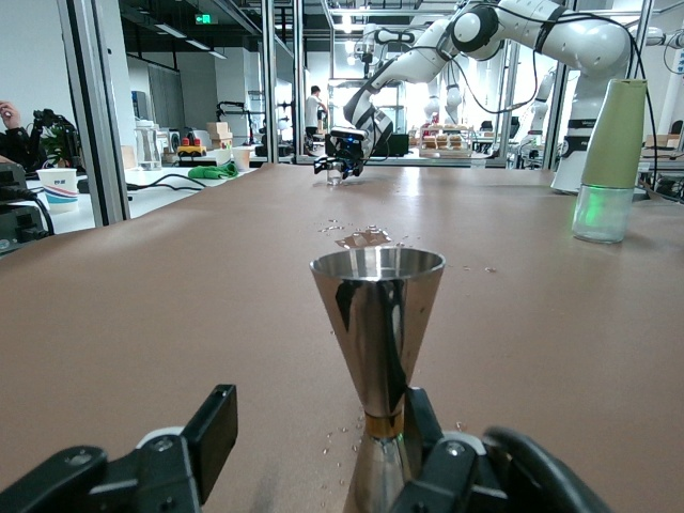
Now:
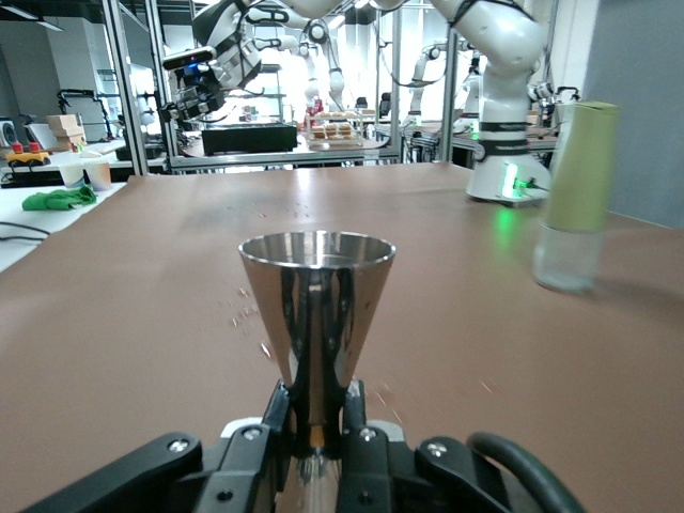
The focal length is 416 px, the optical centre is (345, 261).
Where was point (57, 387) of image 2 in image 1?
[210, 242]
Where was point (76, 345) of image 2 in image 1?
[221, 230]
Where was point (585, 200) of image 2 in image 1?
[614, 160]
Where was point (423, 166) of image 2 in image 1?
[522, 171]
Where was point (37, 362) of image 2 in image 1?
[199, 234]
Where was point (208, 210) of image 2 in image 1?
[320, 184]
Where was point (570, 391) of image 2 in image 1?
[552, 279]
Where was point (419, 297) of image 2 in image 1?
[465, 233]
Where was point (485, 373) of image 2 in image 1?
[492, 266]
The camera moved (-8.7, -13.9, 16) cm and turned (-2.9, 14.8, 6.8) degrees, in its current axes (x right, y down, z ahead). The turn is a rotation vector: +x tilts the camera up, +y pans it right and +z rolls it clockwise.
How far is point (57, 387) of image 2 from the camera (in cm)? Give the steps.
Match in image 1: (210, 242)
Lens distortion: small
With the camera's turn undone = (210, 242) rotated by (2.9, -14.8, -6.8) degrees = (74, 242)
Disparity in y = 242 - 387 = -145 px
Pixels from centre = 242 - 261 = -19 px
Depth = (focal length · move down - pixels from centre · move ahead) / disparity = (416 · (-13.9) - (-19) · 16) / (-145) = (-5782.4 - (-304)) / (-145) = -5478.4 / (-145) = 37.8 cm
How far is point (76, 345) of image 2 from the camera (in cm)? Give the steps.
Match in image 1: (221, 230)
Lens distortion: small
With the camera's turn undone = (221, 230) rotated by (2.9, -14.8, -6.8) degrees = (86, 227)
Disparity in y = 227 - 345 = -118 px
Pixels from centre = 227 - 261 = -34 px
Depth = (focal length · move down - pixels from centre · move ahead) / disparity = (416 · (-13.9) - (-34) · 16) / (-118) = (-5782.4 - (-544)) / (-118) = -5238.4 / (-118) = 44.4 cm
